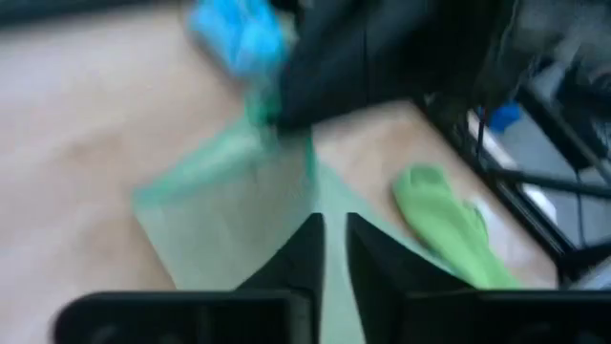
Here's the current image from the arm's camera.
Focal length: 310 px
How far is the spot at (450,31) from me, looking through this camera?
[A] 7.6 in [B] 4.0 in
B
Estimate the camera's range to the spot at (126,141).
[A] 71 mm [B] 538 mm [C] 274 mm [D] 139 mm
C
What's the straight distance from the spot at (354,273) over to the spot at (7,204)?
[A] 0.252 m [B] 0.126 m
A
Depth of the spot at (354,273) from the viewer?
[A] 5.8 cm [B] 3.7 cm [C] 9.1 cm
C
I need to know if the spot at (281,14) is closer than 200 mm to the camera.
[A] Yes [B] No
B
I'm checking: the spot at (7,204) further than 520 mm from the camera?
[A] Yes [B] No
B
